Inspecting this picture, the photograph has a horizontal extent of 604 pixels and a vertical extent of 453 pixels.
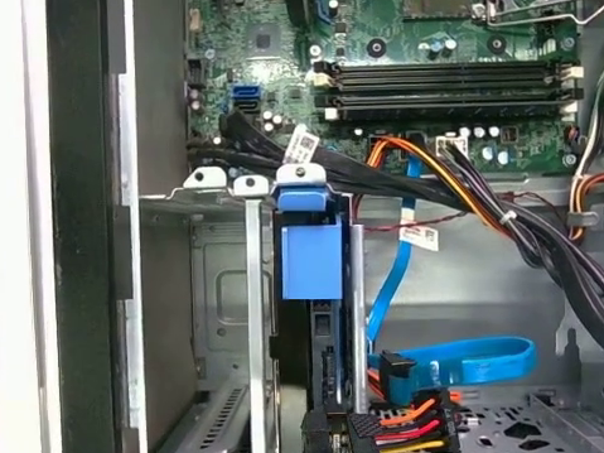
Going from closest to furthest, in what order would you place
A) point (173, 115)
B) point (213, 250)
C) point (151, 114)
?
point (151, 114) → point (173, 115) → point (213, 250)

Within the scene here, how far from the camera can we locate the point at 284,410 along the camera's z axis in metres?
0.183

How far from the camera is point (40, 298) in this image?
0.345 metres

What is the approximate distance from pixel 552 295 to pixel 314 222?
0.732 feet

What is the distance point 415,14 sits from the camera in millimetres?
316

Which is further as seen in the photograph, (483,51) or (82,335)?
(483,51)

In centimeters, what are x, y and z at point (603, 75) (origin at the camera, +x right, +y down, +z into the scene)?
(18.6, -9.3, 30.8)

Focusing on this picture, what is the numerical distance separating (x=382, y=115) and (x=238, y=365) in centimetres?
18.6

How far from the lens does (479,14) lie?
31.5 centimetres

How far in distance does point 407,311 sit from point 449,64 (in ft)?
0.522

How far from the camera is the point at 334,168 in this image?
0.251m

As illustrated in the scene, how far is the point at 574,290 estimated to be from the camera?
0.724 ft

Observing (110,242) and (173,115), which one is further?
(173,115)

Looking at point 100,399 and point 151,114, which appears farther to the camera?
point 151,114

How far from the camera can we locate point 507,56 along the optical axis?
1.035ft

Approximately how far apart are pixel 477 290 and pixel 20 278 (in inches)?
12.32

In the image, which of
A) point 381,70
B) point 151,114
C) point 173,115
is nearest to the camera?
point 151,114

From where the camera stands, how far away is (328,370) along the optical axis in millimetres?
182

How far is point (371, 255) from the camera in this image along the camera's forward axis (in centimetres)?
33.5

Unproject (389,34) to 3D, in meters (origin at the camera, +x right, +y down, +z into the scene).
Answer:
(0.055, -0.121, 0.318)

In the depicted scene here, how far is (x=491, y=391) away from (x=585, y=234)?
12.2 centimetres

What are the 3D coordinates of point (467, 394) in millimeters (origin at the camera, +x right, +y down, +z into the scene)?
(111, 113, 330)

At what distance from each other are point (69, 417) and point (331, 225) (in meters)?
0.110
